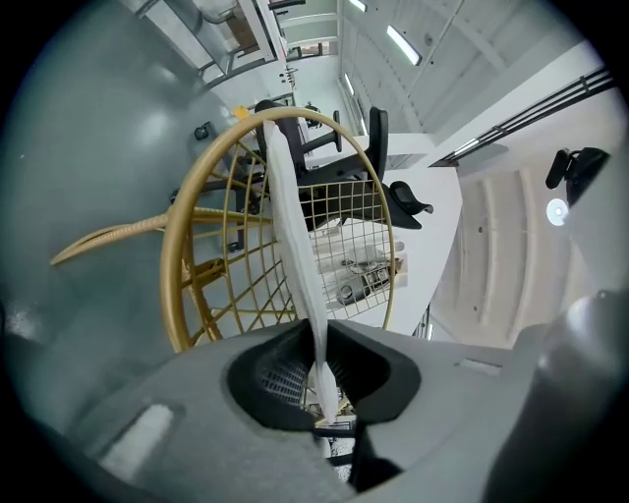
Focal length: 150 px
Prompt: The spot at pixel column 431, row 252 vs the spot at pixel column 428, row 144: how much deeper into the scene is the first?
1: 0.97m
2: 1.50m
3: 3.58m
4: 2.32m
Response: 1

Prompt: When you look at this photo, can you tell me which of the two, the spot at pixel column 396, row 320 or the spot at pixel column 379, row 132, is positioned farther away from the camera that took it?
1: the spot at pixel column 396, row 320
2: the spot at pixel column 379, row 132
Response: 1

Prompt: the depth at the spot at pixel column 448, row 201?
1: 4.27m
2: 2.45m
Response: 2

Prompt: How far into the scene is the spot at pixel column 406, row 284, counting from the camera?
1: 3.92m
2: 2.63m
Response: 2

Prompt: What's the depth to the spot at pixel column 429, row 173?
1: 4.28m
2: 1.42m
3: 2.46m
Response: 3

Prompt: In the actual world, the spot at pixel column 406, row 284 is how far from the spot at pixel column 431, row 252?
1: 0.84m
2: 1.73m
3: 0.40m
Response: 1

